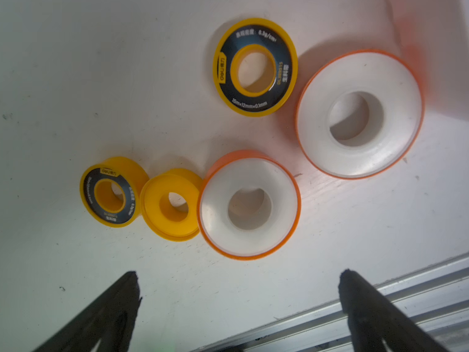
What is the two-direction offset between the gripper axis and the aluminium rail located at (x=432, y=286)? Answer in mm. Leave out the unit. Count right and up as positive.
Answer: [158, -76]
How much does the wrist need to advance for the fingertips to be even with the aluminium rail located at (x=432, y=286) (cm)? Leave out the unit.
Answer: 5.0
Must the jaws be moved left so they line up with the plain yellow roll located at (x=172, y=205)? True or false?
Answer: true
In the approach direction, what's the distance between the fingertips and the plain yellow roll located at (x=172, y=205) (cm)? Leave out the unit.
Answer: 8.8
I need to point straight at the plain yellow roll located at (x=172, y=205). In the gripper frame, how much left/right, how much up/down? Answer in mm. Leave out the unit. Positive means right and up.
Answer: [-66, -26]
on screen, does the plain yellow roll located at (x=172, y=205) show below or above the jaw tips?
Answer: above
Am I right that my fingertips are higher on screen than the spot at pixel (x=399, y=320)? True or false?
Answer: true
